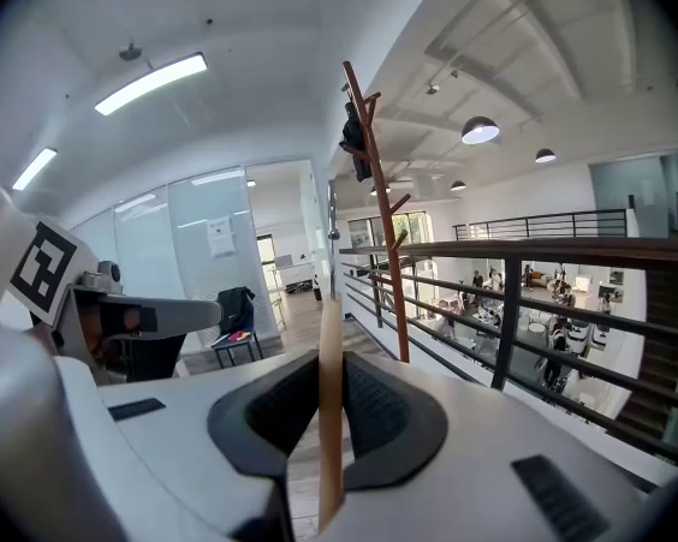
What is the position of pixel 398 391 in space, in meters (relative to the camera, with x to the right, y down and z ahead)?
(0.025, 0.050, 0.066)

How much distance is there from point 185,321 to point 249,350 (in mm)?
1679

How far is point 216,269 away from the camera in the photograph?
2.125 metres

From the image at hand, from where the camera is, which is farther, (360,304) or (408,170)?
(408,170)

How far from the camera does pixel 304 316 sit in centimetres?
302.2

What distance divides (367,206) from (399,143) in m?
2.124

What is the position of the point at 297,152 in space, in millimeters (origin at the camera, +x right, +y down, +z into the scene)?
(-569, -1647, 2186)

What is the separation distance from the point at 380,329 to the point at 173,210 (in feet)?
10.015

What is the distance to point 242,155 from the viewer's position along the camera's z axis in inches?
77.89

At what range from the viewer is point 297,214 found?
13.150ft

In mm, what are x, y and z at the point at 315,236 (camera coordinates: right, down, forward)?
(-385, -573, 2922)

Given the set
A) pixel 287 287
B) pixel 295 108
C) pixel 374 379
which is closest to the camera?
pixel 374 379

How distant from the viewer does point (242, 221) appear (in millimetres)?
2160

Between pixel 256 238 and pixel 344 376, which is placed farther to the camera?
pixel 256 238

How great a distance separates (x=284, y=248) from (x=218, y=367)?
2847 mm

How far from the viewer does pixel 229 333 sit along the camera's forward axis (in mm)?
1588

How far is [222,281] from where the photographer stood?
2164 millimetres

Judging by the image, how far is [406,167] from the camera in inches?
185.36

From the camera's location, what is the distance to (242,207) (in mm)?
2138

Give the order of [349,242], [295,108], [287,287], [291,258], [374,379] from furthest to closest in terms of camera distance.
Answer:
[349,242] > [287,287] > [291,258] > [295,108] > [374,379]

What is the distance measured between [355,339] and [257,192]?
366.0cm

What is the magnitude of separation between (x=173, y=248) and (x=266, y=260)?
7.947ft
